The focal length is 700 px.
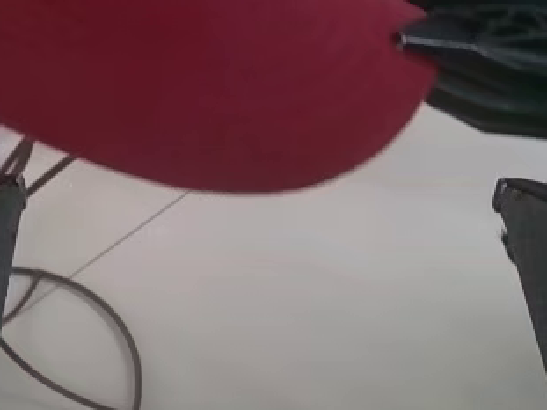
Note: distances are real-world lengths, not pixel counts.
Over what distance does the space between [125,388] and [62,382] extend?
31 mm

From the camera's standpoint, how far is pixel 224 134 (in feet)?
0.49

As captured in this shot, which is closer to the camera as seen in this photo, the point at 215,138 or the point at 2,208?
the point at 2,208

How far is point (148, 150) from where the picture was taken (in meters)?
0.14

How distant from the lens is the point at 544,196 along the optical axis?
9.3cm

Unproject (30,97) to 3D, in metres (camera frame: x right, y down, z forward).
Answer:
(-0.049, -0.022, 0.135)

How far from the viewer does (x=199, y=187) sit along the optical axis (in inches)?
5.63

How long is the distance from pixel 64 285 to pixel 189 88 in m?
0.27

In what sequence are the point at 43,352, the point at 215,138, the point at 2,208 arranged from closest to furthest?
the point at 2,208 < the point at 215,138 < the point at 43,352

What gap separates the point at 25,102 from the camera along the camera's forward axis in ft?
0.44

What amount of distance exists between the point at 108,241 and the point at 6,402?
12.1 cm

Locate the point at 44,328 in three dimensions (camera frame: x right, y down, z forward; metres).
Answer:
(-0.121, 0.065, 0.362)

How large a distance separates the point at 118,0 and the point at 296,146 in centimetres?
5.3

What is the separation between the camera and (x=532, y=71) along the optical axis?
0.18 meters

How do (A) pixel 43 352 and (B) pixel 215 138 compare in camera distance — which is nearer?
(B) pixel 215 138

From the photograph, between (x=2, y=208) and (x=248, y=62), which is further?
(x=248, y=62)

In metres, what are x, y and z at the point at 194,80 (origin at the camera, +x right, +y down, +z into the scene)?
(-0.018, -0.028, 0.153)

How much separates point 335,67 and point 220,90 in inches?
1.22

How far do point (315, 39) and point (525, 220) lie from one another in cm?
8.9

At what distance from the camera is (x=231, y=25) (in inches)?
6.50

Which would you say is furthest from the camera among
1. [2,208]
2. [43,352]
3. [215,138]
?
[43,352]

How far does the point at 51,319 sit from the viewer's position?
36.8 centimetres

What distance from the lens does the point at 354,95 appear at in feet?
0.54
